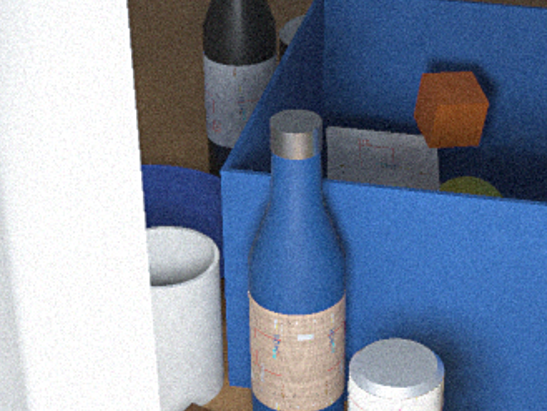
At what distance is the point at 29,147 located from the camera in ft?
1.459

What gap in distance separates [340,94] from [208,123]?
112 mm

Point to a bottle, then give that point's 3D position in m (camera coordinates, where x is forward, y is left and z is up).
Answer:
(298, 297), at (0.881, -0.015, -0.055)

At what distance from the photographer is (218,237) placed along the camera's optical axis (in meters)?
1.167

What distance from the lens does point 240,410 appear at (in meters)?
0.994

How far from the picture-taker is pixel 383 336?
965mm

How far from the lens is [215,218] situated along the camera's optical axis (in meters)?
1.189

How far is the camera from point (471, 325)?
94.4 centimetres

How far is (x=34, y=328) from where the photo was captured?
478 mm

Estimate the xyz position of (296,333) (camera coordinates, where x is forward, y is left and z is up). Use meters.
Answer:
(0.895, -0.014, -0.078)

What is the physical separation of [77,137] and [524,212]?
493 millimetres

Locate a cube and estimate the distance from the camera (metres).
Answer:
[451,108], 1.098 metres

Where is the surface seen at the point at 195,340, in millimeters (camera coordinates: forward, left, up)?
(968, 51, -88)

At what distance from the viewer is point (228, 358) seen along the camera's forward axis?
1.005 m
